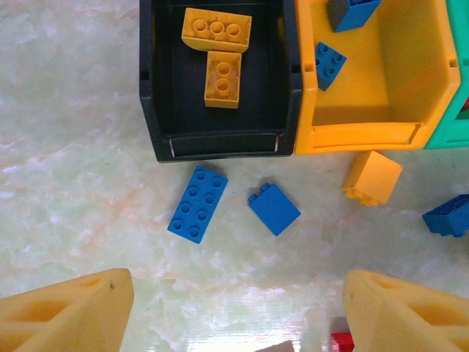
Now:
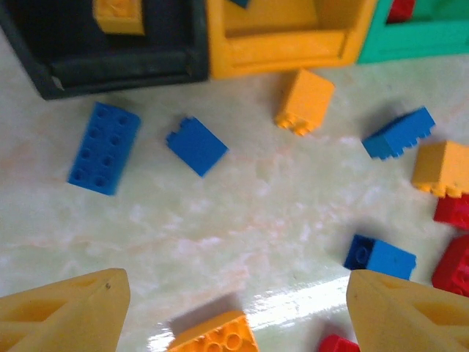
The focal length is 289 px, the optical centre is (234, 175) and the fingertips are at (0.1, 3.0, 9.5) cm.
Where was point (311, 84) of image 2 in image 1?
[381, 165]
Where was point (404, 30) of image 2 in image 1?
out of view
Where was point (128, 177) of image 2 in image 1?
[212, 228]
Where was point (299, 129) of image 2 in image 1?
[364, 200]
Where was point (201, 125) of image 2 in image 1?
[279, 190]
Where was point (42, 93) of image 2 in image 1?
[157, 156]
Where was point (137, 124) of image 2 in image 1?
[225, 185]
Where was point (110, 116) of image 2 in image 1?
[206, 179]
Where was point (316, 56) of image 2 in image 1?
[388, 141]
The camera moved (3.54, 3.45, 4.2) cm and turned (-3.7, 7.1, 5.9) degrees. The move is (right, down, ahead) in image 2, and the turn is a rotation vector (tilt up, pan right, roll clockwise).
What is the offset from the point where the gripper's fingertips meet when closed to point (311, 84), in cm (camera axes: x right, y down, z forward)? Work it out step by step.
In image 1: (381, 165)
Lens distortion: small
Corrected for the turn = (381, 165) rotated by (3.7, -7.1, -5.9) degrees = (337, 135)
Disparity in y = 135 - 84 = 51 px
Pixels from centre = 135 - 175 = -40 px
Depth = (focal length * move down - pixels from centre * move ahead) / disparity = (289 * 3.45 - (-40) * 4.2) / 51 = (997.05 - (-168)) / 51 = 1165.05 / 51 = 22.8 cm
Right of the camera = (x - centre x) * depth / focal length = (311 - 234) * 22.8 / 289 = 6.1 cm
Down from the camera = (y - centre y) * depth / focal length = (84 - 175) * 22.8 / 289 = -7.2 cm
Offset = (right, down, depth) - fingertips = (6.1, -7.2, 22.8) - (0.1, 3.0, 9.5) = (6.0, -10.2, 13.3) cm
Is that point where the fingertips would close? no
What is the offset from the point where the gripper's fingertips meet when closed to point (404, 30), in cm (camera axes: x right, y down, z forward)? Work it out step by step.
In image 1: out of view, so can't triangulate
Depth ≈ 22.7 cm
Right of the camera ≈ 13.6 cm
Down from the camera ≈ -11.6 cm
Offset = (right, down, depth) - fingertips = (13.6, -11.6, 22.7) - (0.1, 3.0, 9.5) = (13.5, -14.6, 13.2) cm
Is that point where the fingertips would close? no
